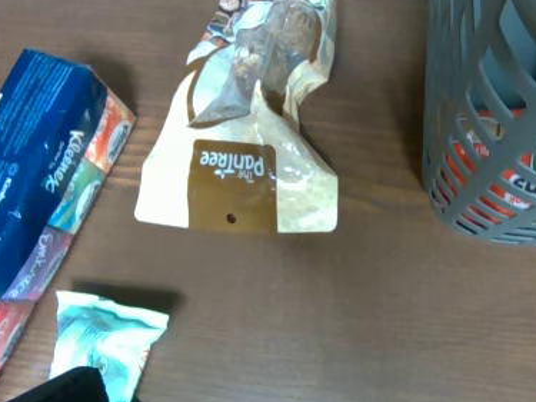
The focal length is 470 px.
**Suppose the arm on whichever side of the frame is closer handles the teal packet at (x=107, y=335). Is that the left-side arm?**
Yes

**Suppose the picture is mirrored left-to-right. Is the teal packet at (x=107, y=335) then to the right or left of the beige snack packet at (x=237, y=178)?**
Right

